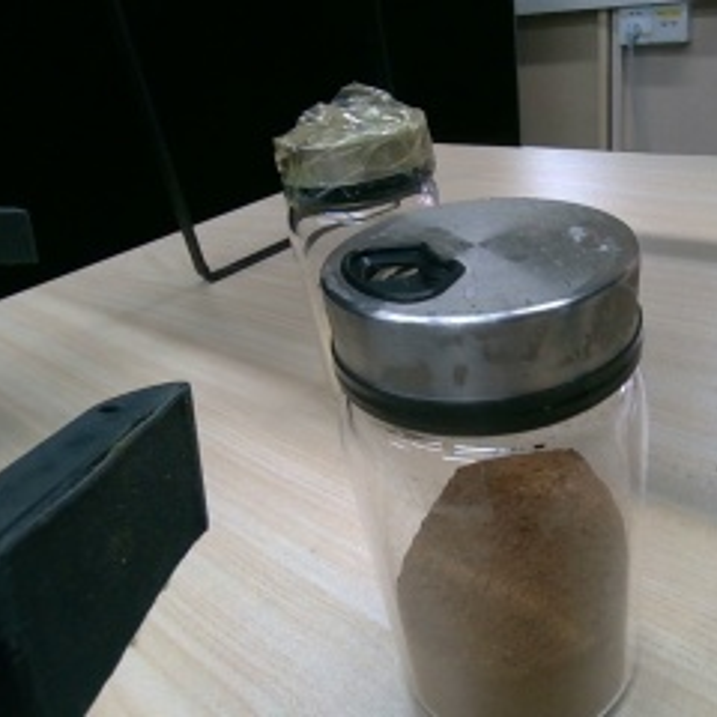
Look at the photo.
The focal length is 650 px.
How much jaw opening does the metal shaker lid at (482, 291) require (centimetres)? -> 4.8 cm
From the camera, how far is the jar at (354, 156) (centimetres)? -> 21.5 cm
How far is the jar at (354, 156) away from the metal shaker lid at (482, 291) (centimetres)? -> 13.6 cm
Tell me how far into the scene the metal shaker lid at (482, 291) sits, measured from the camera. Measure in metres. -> 0.097 m
